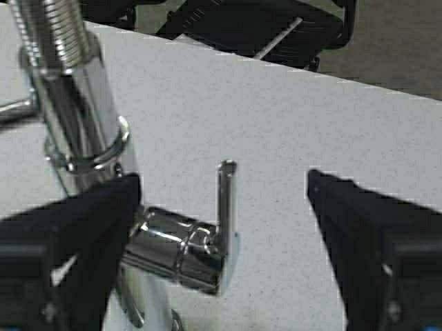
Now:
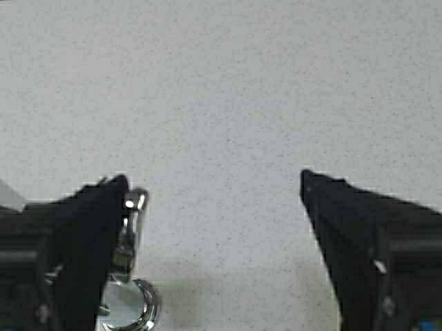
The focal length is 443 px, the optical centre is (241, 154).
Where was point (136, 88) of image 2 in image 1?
[234, 128]
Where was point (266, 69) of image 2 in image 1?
[357, 148]
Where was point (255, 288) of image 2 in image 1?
out of view
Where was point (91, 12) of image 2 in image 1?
[208, 51]
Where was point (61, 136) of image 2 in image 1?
[158, 149]
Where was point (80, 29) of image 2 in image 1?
[195, 62]
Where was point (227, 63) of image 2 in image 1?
[322, 132]
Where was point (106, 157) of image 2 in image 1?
[194, 180]
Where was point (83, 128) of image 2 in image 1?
[180, 149]
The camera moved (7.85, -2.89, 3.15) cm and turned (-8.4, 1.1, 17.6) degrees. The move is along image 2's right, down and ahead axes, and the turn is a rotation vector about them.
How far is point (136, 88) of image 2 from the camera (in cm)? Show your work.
Match in image 1: (234, 128)
Lens distortion: small
With the camera's turn undone = (234, 128) rotated by (8.4, -1.1, -17.6) degrees = (208, 68)
Shift in x = 208 - 136 = 72 px
Pixels from centre = 208 - 241 = -33 px
Depth = (focal length × move right - pixels from centre × move ahead) / shift = (443 × 7.85 - (-33) × 3.15) / 72 = (3477.55 - (-103.95)) / 72 = 3581.5 / 72 = 49.7 cm
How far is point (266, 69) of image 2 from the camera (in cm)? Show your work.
Match in image 1: (357, 148)
Lens distortion: small
With the camera's turn undone = (357, 148) rotated by (8.4, -1.1, -17.6) degrees = (333, 49)
Shift in x = 333 - 266 = 67 px
Pixels from centre = 333 - 241 = 92 px
Depth = (focal length × move right - pixels from centre × move ahead) / shift = (443 × 7.85 - 92 × 3.15) / 67 = (3477.55 - 289.8) / 67 = 3187.75 / 67 = 47.6 cm
